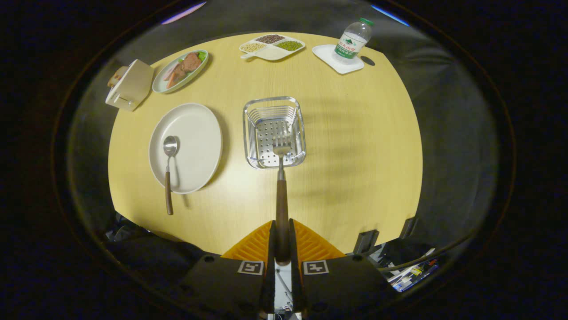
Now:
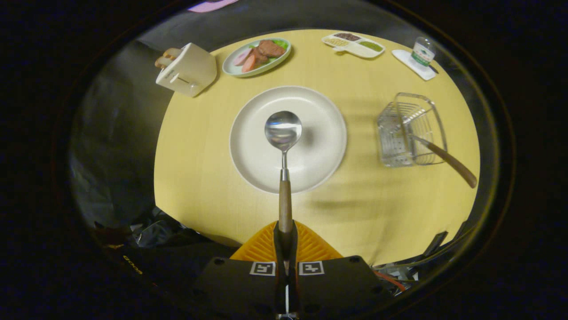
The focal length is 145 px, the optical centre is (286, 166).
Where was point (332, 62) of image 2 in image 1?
[239, 70]
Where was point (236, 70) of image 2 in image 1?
[162, 86]
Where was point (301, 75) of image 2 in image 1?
[206, 88]
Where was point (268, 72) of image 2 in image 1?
[184, 87]
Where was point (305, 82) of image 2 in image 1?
[206, 95]
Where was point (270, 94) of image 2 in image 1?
[176, 111]
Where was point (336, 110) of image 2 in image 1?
[216, 121]
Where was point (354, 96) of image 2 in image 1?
[243, 103]
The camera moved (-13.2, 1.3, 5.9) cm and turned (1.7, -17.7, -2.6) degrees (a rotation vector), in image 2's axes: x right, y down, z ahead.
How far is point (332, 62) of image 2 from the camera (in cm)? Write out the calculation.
Match in image 1: (239, 70)
Lens distortion: too large to triangulate
Depth ≈ 25.3 cm
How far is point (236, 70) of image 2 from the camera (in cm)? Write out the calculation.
Match in image 1: (162, 86)
Lens distortion: too large to triangulate
Depth ≈ 31.5 cm
